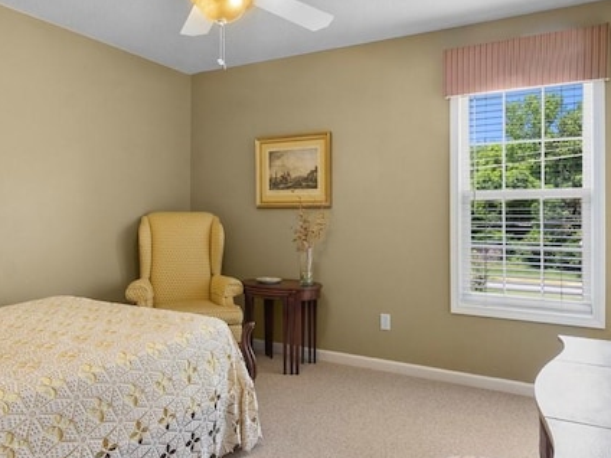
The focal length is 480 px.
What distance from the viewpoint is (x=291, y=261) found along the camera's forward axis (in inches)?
163

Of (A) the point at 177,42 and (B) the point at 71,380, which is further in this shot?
(A) the point at 177,42

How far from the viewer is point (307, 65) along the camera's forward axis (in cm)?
397

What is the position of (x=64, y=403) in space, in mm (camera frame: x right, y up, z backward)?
(-850, -612, -1705)

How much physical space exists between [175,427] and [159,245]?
2.05m

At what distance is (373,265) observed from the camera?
380 cm

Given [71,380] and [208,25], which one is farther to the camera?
[208,25]

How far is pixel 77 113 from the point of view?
3.49 metres

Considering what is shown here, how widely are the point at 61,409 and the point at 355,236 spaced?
2.56 metres

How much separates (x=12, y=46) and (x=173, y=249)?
1844 millimetres

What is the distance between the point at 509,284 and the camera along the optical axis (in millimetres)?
3396

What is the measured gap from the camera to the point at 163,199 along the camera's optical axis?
4.31 m

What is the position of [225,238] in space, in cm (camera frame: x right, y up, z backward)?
(-75, -8, -446)

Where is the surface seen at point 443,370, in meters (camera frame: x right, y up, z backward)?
(0.99, -1.02, -3.57)

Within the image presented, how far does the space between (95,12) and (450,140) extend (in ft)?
8.50

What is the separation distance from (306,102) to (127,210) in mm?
1745

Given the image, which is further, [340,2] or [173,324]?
[340,2]

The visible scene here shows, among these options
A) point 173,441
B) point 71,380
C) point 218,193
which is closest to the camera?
point 71,380

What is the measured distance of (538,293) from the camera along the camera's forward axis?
330 centimetres

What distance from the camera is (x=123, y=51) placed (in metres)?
3.83

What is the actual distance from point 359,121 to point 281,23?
3.16 feet

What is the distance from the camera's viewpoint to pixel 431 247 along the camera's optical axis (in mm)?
3583

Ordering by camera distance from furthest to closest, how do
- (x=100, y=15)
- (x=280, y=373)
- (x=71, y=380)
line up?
(x=280, y=373) → (x=100, y=15) → (x=71, y=380)
